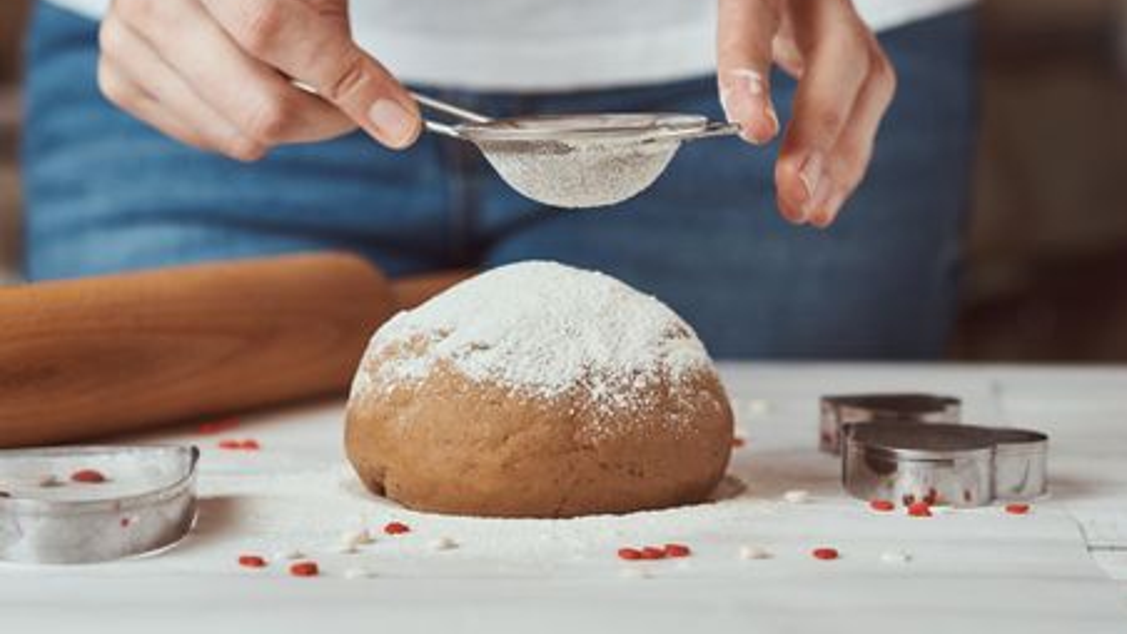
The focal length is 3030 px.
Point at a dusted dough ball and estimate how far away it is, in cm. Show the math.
Pixel: (539, 403)
Endpoints: (350, 398), (729, 408)
Size in the image = sqrt((729 - 350)^2 + (408 - 398)^2) = 379 px
Real size ≈ 12.0 cm
Distance = focal length * real size / size in the image = 3030 * 12.0 / 379 = 95.9 cm
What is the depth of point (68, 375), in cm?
102.7
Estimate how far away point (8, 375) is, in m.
1.01
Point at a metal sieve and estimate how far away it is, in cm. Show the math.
Pixel: (572, 148)
Endpoints: (292, 83), (736, 133)
Size in the image = sqrt((736 - 292)^2 + (133 - 83)^2) = 447 px
Real size ≈ 14.4 cm
Distance = focal length * real size / size in the image = 3030 * 14.4 / 447 = 97.6 cm
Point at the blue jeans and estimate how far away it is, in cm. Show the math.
Pixel: (487, 220)
Endpoints: (31, 175), (958, 228)
Size in the image = sqrt((958 - 31)^2 + (228 - 175)^2) = 929 px
Real size ≈ 38.6 cm
Distance = focal length * real size / size in the image = 3030 * 38.6 / 929 = 125.9 cm
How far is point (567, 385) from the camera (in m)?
0.95
